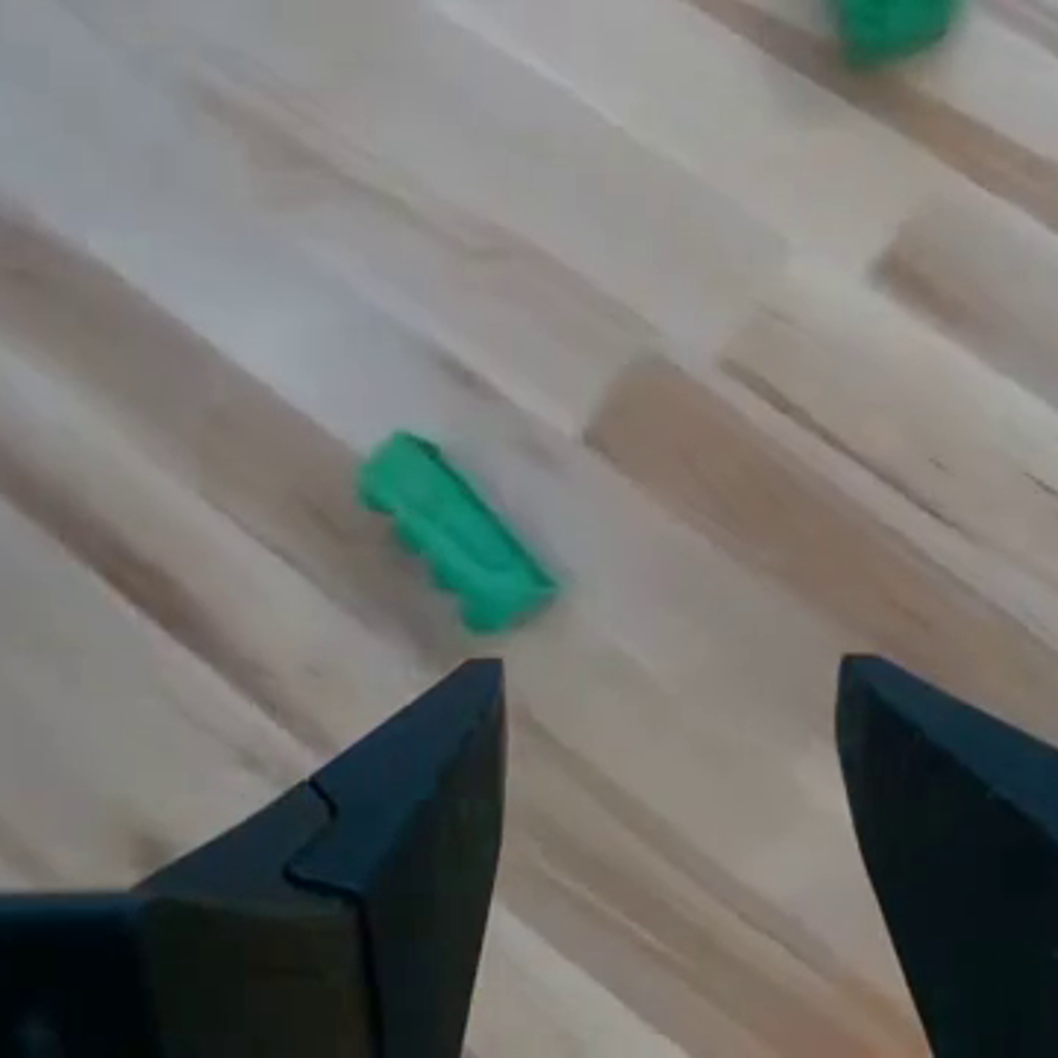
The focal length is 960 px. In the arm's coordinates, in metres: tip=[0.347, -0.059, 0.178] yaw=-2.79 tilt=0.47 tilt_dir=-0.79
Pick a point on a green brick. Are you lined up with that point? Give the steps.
Green brick: pixel (459, 530)
Spot straight below the gripper: (752, 633)
Offset right in the picture ~ -0.084 m
Offset up in the picture ~ 0.031 m
Picture right, in the arm's axes = (cos(yaw), sin(yaw)) = (cos(-2.79), sin(-2.79)) = (-0.939, -0.344)
Picture up, in the arm's axes = (-sin(yaw), cos(yaw)) = (0.344, -0.939)
Move = offset right * picture right + offset up * picture up = -0.084 * (-0.939, -0.344) + 0.031 * (0.344, -0.939) = (0.090, 0.000) m
New position = tip + move = (0.347, -0.059) + (0.090, 0.000) = (0.437, -0.059) m
Length of the move = sqrt(0.090**2 + 0.000**2) = 0.090 m
Lined up (within 0.02 m)? 0.090 >= 0.02, so no
